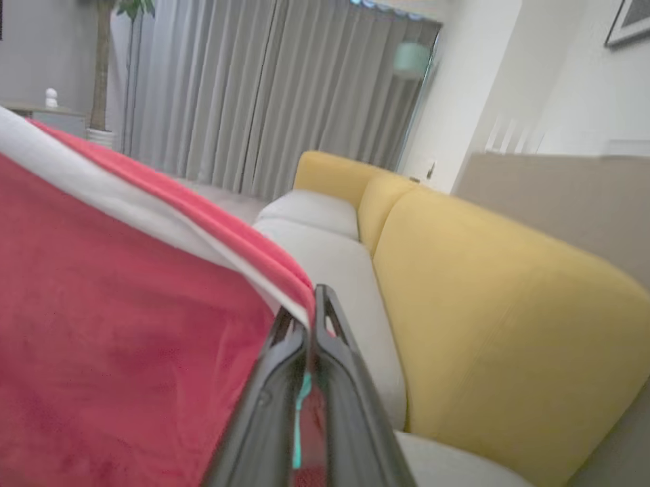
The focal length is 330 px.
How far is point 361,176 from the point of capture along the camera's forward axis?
2798 mm

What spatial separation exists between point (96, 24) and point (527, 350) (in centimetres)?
388.7

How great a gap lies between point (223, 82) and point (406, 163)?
2.01 metres

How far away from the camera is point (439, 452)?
48.3 cm

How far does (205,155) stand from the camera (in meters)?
3.64

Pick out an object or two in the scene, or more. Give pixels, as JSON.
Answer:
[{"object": "garment", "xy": [62, 318]}]

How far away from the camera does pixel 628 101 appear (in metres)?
1.15

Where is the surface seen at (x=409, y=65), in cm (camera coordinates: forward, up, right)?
(286.2, 143.9, 68.8)

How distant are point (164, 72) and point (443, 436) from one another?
4.00 m

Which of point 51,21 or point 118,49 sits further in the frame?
point 118,49

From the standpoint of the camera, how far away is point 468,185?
1.62 metres

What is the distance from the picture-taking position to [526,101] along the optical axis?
164.1 cm

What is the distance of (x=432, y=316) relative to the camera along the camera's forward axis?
722mm

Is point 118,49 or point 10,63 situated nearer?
point 10,63

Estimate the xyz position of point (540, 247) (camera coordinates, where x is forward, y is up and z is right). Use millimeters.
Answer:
(589, -8, 369)

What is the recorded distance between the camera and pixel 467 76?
2.06 meters

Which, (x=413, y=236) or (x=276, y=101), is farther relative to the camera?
(x=276, y=101)

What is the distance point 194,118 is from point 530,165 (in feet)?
10.89
